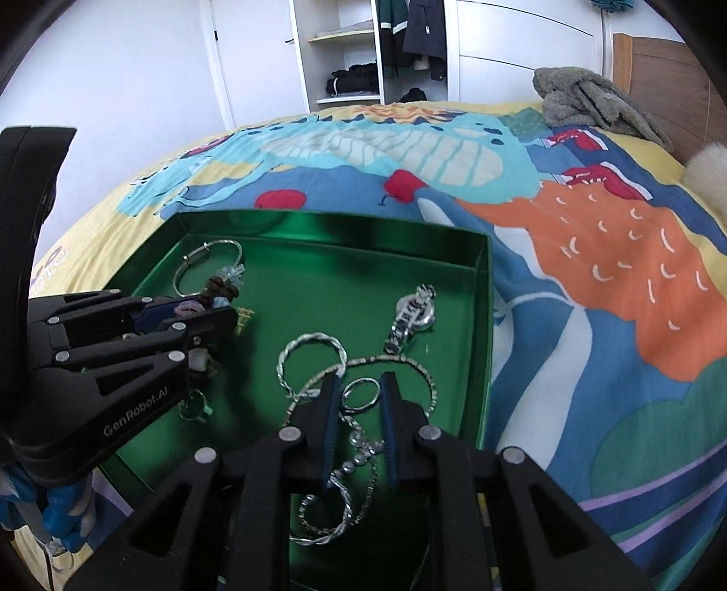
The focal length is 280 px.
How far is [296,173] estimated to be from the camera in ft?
1.04

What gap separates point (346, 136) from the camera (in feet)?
1.35

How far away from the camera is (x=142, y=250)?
21.0cm

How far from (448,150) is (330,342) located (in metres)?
0.33

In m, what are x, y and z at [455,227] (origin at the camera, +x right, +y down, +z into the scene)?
(0.063, -0.051, 0.169)

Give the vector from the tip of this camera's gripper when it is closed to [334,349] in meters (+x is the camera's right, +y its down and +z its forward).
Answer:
(-0.015, -0.012, 0.026)

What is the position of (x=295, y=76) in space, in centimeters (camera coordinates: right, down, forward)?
(-45.9, -164.1, 145.0)

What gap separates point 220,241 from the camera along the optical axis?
233 mm

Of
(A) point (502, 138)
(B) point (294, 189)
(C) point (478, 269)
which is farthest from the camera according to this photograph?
(A) point (502, 138)

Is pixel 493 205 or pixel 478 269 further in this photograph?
pixel 493 205

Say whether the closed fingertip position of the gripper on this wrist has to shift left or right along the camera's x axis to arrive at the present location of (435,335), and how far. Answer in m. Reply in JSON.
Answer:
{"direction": "right", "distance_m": 0.042}

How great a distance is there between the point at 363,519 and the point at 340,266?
0.16 meters

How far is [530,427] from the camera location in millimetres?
102

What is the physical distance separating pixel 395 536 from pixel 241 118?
103.09 inches

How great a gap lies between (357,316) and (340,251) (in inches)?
2.49

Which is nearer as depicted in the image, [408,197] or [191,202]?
[408,197]

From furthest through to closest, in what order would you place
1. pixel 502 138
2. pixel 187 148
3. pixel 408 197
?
1. pixel 187 148
2. pixel 502 138
3. pixel 408 197

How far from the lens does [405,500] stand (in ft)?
0.33

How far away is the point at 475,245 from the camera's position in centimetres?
17.1

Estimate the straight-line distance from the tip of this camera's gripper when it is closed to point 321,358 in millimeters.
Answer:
33

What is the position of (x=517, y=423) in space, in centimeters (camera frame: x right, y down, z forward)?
(7.2, 5.3, 10.4)

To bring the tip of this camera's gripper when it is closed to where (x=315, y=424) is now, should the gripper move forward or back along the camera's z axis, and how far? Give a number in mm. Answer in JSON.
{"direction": "back", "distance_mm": 47}

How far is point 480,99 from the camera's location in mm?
896

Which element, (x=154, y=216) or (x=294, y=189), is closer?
(x=294, y=189)

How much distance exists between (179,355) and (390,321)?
0.377ft

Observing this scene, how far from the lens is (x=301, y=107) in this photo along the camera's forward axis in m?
1.64

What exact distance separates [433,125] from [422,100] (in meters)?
1.03
